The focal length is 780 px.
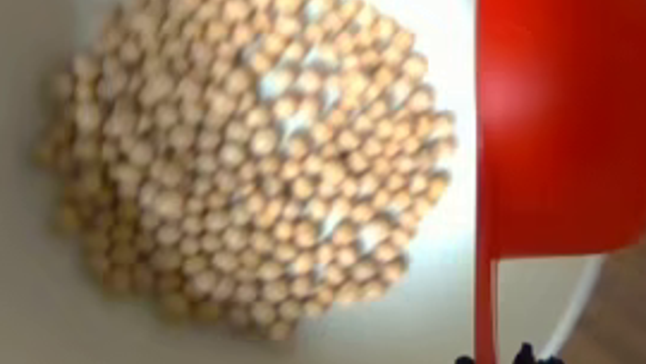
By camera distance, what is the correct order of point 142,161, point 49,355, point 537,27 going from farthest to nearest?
point 142,161 → point 49,355 → point 537,27

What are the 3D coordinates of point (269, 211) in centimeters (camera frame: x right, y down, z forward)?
(-1.4, 0.9, 23.4)

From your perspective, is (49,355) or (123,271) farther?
(123,271)

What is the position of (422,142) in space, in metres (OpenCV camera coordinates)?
(0.031, -0.012, 0.239)

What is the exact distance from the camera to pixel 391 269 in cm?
24.0

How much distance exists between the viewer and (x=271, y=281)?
0.235 meters

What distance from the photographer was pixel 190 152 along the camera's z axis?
0.231 meters

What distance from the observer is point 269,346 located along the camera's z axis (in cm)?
23.4

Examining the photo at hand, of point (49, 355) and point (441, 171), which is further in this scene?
point (441, 171)

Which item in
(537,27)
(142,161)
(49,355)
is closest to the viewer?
(537,27)

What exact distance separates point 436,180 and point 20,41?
11.8 centimetres

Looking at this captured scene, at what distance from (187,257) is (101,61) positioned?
0.195ft

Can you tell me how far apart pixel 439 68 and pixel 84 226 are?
11.1 centimetres

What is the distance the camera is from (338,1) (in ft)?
0.782

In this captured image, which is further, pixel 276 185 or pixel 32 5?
pixel 276 185

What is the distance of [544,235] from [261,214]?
0.150 metres

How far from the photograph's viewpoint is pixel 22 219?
218 millimetres

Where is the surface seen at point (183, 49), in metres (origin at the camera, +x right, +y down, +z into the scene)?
(-0.038, -0.038, 0.231)

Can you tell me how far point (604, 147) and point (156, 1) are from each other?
171mm

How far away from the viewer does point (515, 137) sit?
86 millimetres

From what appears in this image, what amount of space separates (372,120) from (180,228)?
63 mm

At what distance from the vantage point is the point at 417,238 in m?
0.242

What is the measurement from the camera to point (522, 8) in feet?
0.282
